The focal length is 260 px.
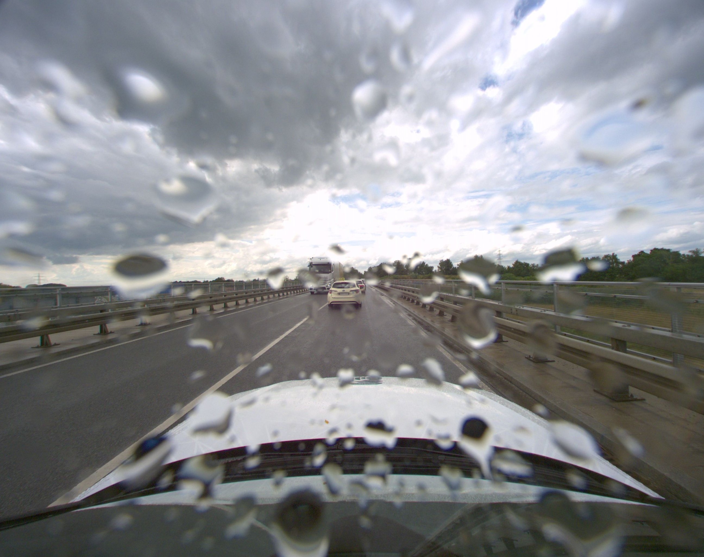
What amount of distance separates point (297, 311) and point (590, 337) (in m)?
37.4

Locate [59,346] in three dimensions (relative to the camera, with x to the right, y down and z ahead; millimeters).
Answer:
(-6792, 1555, 6013)

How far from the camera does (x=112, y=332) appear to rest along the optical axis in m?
7.41

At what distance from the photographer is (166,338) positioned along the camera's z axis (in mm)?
6999

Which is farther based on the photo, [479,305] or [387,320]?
[387,320]

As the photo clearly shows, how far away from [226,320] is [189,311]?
4.06 meters

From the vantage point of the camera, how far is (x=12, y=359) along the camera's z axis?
506 cm

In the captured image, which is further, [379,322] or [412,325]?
[379,322]

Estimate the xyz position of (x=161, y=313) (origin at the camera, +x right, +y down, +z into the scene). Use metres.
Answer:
(-6.73, 1.23, 9.05)

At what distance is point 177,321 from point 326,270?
21.2 meters

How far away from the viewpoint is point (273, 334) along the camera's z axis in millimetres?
7175

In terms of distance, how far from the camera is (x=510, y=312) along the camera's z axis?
5.07 m

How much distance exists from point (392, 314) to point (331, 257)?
20769 mm

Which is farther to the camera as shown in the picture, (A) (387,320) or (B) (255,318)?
(B) (255,318)

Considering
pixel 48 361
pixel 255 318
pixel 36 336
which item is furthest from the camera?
pixel 255 318

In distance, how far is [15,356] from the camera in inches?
206

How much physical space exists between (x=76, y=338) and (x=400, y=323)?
8.82 meters

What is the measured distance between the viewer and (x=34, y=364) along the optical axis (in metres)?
4.96

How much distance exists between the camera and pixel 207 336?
7.09 metres

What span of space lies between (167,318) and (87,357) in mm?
5212

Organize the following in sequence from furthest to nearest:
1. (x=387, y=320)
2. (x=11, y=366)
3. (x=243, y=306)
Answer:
(x=243, y=306) > (x=387, y=320) > (x=11, y=366)

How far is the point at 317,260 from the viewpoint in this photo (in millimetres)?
28803

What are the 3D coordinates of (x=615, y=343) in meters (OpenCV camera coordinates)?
(30.67, 7.83, 31.30)
